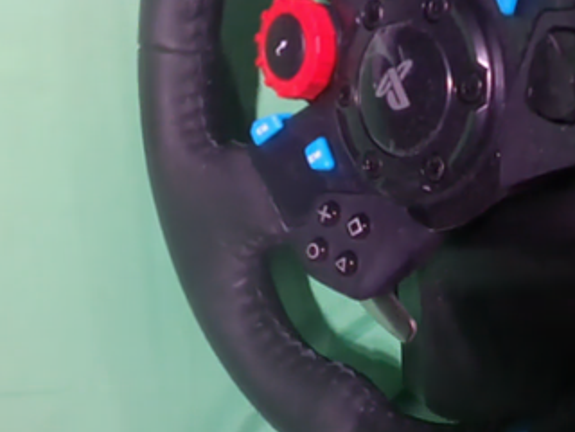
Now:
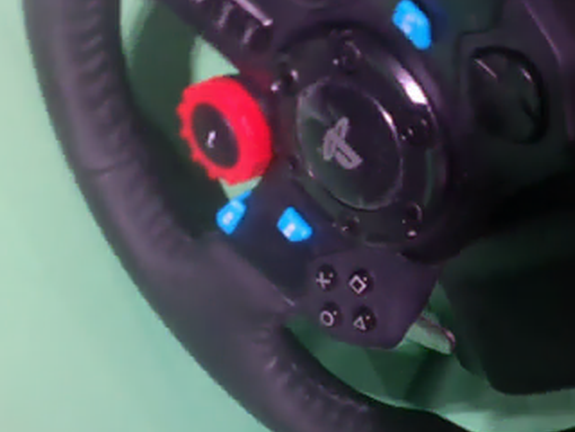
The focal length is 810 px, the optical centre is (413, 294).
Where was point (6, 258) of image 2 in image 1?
[39, 164]
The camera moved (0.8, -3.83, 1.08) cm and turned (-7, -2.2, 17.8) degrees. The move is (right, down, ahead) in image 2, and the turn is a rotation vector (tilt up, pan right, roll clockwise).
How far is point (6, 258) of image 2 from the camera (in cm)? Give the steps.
In image 1: (39, 164)
Lens distortion: small
Without the rotation = (39, 164) rotated by (7, 2.2, -17.8) degrees = (32, 182)
Disparity in y = 182 − 258 = -76 px
Pixels from centre = 182 − 294 = -112 px
Depth = (focal length × move down − pixels from centre × move ahead) / disparity = (810 × (-3.83) − (-112) × 1.08) / (-76) = (-3102.3 − (-120.96)) / (-76) = -2981.34 / (-76) = 39.2 cm
